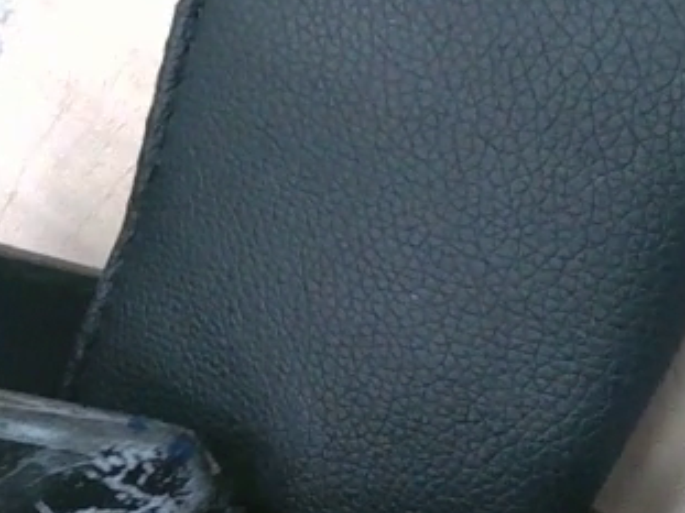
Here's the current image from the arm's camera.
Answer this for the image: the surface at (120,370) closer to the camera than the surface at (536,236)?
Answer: nope
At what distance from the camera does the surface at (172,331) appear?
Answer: 6.0 in
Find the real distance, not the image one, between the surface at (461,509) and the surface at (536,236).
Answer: 1.6 in
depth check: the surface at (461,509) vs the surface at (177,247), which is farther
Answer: the surface at (177,247)
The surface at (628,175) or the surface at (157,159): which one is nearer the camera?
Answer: the surface at (628,175)
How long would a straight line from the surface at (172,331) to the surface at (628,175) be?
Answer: 2.9 in
